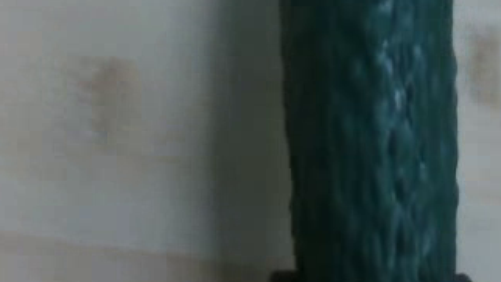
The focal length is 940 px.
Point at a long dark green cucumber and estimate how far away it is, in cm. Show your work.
Pixel: (374, 214)
Endpoints: (286, 124), (456, 120)
Span in pixels = √((456 - 286)² + (124 - 120)²) = 170 px
Physical span ≈ 2.9 cm
Distance from the camera = focal length × physical span / span in pixels = 940 × 2.9 / 170 = 16.0 cm
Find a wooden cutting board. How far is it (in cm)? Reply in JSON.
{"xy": [3, 179], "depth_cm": 23.1}
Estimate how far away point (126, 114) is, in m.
0.237
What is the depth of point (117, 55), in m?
0.242
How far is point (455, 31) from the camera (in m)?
0.250
